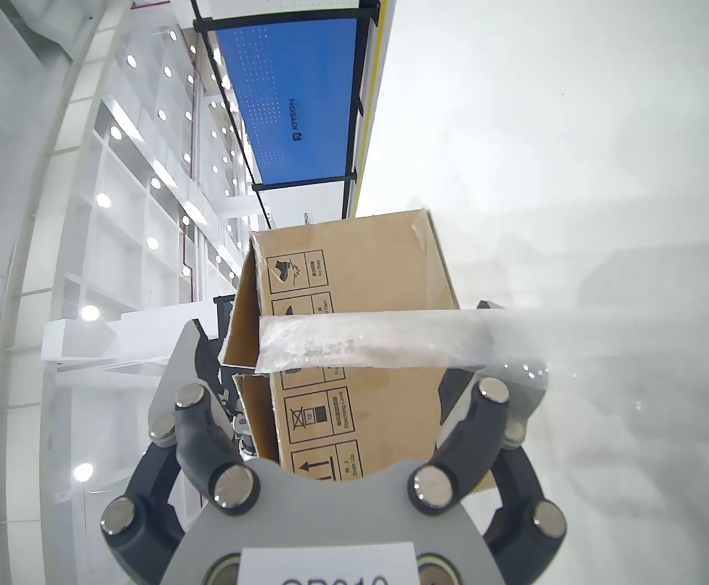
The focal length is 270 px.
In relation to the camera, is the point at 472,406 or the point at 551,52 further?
the point at 551,52

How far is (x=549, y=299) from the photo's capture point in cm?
13.2

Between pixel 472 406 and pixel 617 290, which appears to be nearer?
pixel 472 406

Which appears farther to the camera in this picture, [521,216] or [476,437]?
[521,216]

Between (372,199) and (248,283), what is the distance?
0.990 ft

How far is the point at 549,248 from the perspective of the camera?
12.6cm

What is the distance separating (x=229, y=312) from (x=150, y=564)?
1000 millimetres

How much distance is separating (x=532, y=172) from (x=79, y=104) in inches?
192.60

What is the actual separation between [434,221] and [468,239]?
56mm

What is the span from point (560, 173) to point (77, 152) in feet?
14.413

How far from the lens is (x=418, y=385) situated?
0.647 feet

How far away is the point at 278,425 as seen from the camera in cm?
18.6

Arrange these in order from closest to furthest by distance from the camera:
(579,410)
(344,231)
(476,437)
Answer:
(476,437) < (579,410) < (344,231)

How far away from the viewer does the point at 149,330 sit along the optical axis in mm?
3184

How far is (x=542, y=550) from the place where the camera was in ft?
0.186

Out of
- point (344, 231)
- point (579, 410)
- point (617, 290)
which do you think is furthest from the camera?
point (344, 231)

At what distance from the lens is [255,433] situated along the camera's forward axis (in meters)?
0.191

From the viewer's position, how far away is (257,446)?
0.616 ft

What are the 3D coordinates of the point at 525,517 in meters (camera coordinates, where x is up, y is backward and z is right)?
(-0.055, -0.063, 0.044)

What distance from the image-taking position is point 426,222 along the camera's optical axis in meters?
0.242

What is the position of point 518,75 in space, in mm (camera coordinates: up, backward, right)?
(106, -121, 84)

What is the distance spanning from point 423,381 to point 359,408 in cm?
5.0

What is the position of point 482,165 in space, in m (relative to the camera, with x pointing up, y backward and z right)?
(0.079, -0.163, 0.085)
